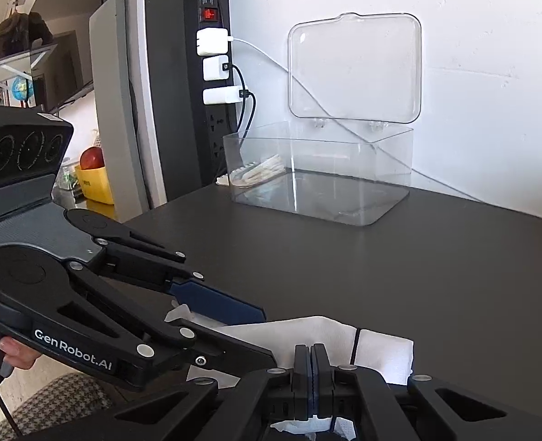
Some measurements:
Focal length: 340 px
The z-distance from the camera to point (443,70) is 416 mm.
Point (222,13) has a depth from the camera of 586 mm.
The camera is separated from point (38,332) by 102 mm.
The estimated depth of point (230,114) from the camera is 648 mm.
